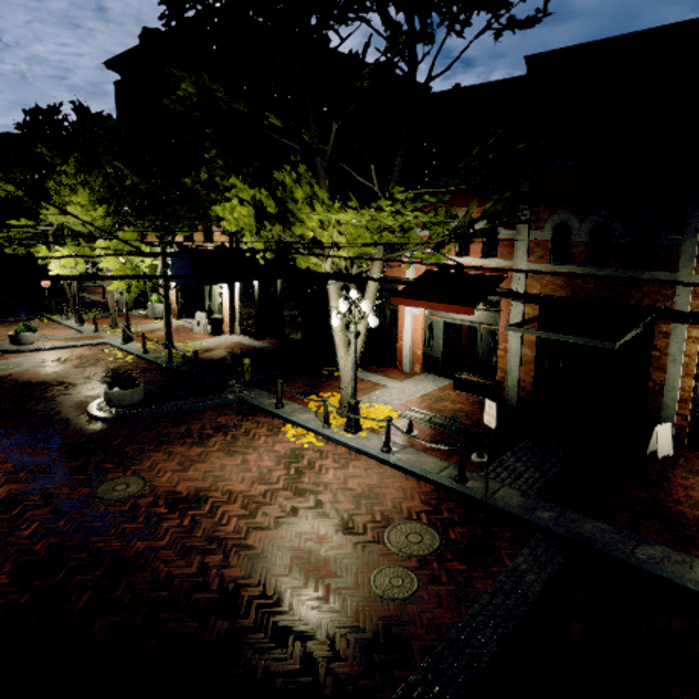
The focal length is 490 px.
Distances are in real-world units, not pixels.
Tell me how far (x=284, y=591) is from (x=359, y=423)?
546 cm

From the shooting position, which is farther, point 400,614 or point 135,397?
point 135,397

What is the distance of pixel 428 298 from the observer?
14673 mm

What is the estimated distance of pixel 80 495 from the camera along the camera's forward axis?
10.3m

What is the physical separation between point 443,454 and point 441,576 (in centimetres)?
393

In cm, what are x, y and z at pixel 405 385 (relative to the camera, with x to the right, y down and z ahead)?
(188, 114, 1634)

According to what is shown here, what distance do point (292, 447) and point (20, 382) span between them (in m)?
10.8

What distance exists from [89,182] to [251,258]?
854 centimetres

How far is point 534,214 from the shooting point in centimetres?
1321

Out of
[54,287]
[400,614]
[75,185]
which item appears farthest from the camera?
[54,287]

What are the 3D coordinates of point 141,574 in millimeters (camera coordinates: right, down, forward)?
(-3222, 3461, 8069)

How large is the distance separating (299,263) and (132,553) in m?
7.93

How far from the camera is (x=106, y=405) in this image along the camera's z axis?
1456 centimetres

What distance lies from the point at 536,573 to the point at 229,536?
515 centimetres

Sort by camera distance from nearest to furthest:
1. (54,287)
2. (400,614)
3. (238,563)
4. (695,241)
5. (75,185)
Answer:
(400,614), (238,563), (695,241), (75,185), (54,287)

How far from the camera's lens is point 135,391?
46.9 feet

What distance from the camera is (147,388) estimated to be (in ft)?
52.3

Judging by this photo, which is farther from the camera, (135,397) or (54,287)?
(54,287)

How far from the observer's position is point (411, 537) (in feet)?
29.1

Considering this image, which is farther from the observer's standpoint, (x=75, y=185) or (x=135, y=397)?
(x=75, y=185)

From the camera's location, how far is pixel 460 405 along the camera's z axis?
14676 mm

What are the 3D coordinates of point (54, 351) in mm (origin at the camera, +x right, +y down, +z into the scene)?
(-12194, 15, 20737)

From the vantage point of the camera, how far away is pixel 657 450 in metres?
11.8
